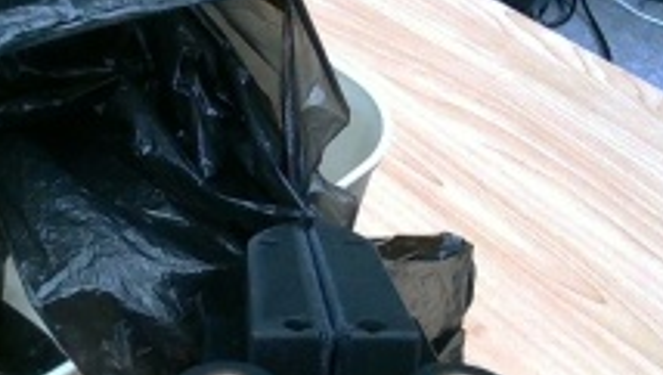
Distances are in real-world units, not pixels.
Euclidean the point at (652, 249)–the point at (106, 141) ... 31.0 centimetres
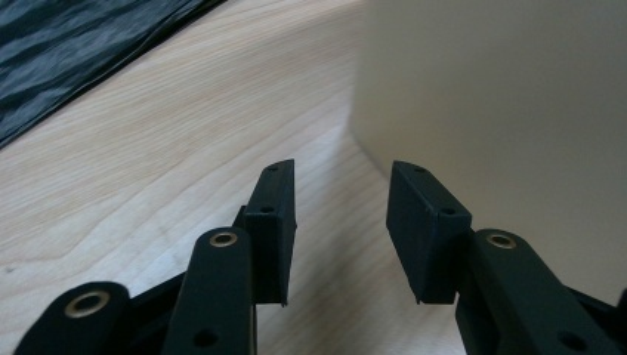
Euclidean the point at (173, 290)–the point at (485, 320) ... 6.4 centimetres
